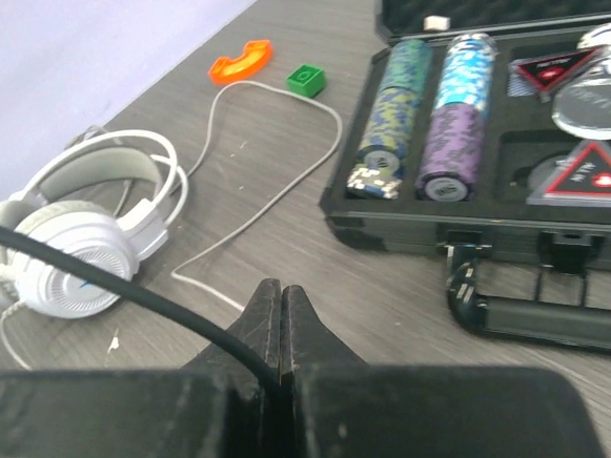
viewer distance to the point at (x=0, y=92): 23.4 in
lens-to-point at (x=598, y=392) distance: 10.3 in
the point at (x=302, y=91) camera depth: 20.0 in
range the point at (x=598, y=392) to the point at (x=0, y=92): 28.4 in
